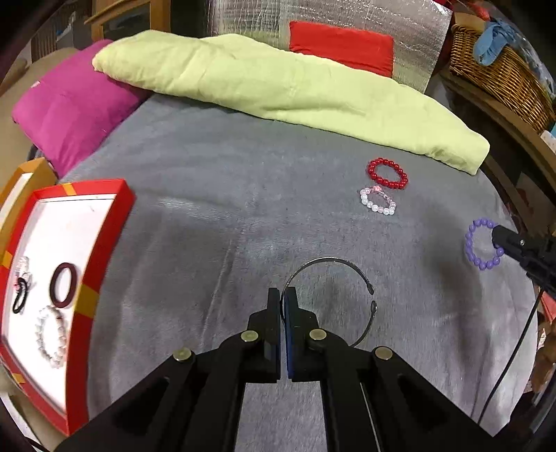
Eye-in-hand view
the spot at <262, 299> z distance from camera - 16 centimeters
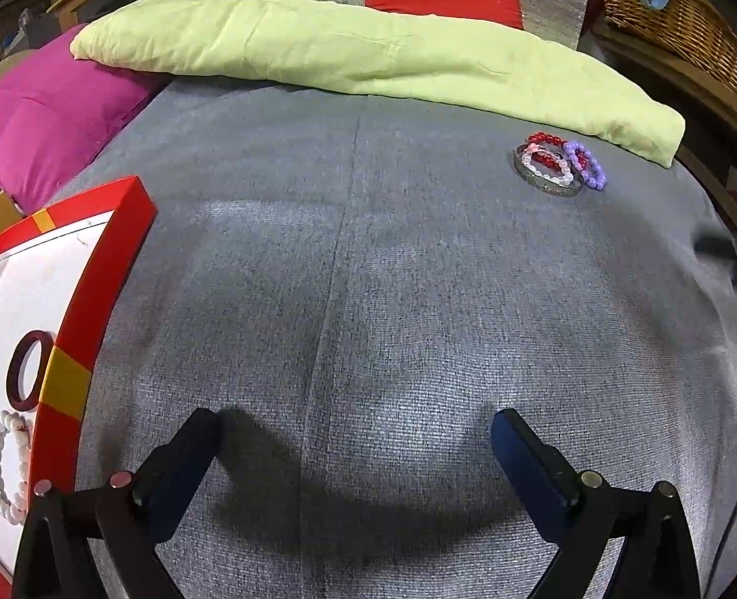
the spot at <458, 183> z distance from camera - 19 centimeters
